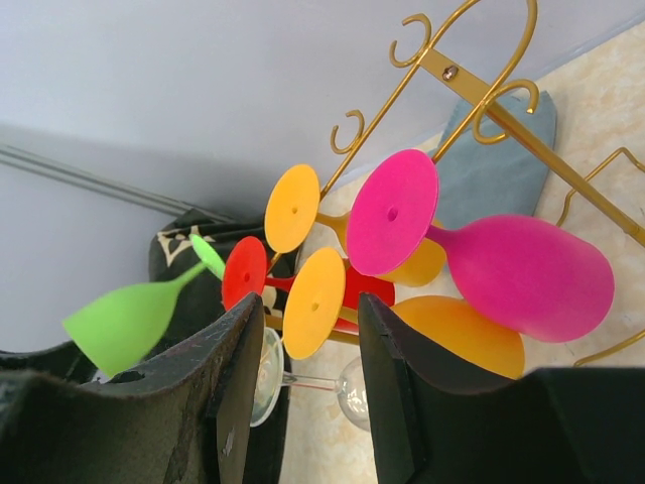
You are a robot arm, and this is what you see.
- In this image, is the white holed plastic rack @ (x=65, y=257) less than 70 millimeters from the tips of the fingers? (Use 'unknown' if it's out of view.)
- unknown
- Find a rack and give the pixel. (Use 'unknown' if it's out of view.)
- (x=450, y=73)
